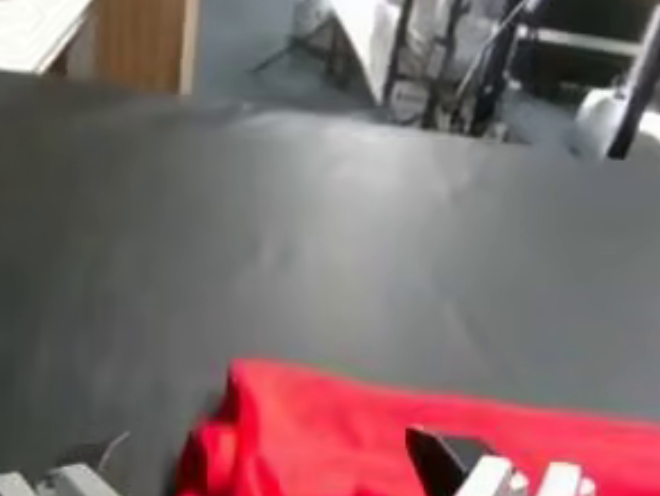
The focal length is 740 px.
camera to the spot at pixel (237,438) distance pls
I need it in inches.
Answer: 10.2
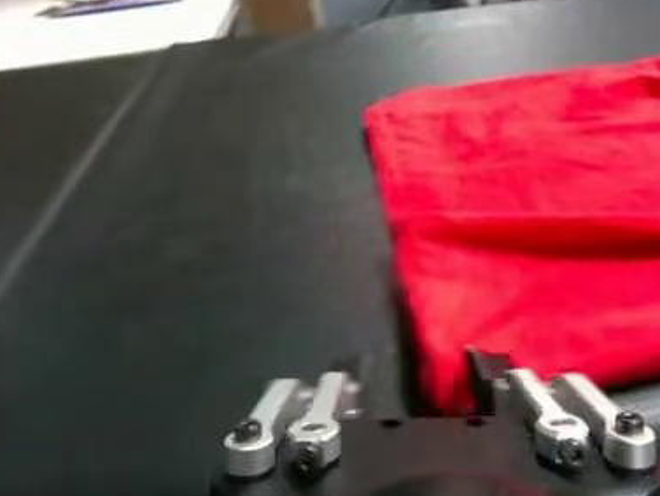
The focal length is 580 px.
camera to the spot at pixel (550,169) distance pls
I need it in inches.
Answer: 13.7
